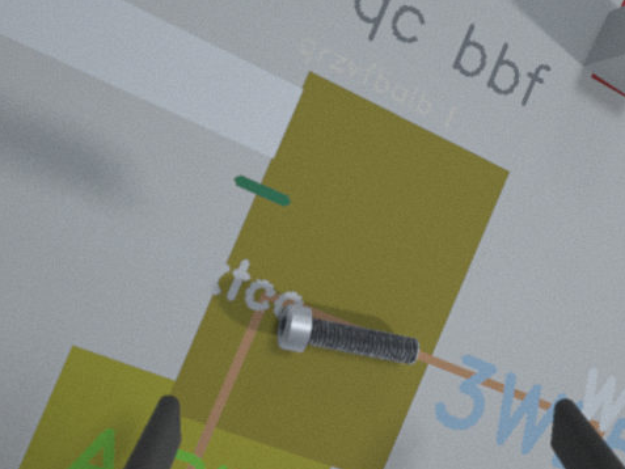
**Which is closer: the bolt seen at x=342, y=337, the point at x=603, y=291?
a) the bolt seen at x=342, y=337
b) the point at x=603, y=291**
a) the bolt seen at x=342, y=337

**Depth to the point at x=404, y=115, please.
a) 18.6 cm
b) 9.1 cm
c) 77.9 cm
d) 38.1 cm**
a) 18.6 cm

**Can you tell how far the point at x=474, y=269 is from the camera?
a) 10.0 cm
b) 19.5 cm
c) 38.2 cm
d) 74.8 cm**
b) 19.5 cm

**I'd like the distance from the camera to the point at x=193, y=198.
a) 31.7 cm
b) 5.3 cm
c) 9.7 cm
d) 17.5 cm**
d) 17.5 cm

**What's the depth to the point at x=330, y=452?
a) 9.9 cm
b) 19.0 cm**
b) 19.0 cm

**How far from the camera would you say the point at x=87, y=391 is?
a) 35.4 cm
b) 17.3 cm
c) 24.7 cm**
b) 17.3 cm

**Estimate depth: the point at x=182, y=349.
a) 17.8 cm
b) 31.1 cm
c) 95.4 cm
d) 54.5 cm**
a) 17.8 cm

**Estimate how far the point at x=330, y=452 lies from the bolt seen at x=342, y=337 in the physical scene.
a) 7.8 cm
b) 3.8 cm
c) 15.8 cm
d) 1.9 cm**
b) 3.8 cm

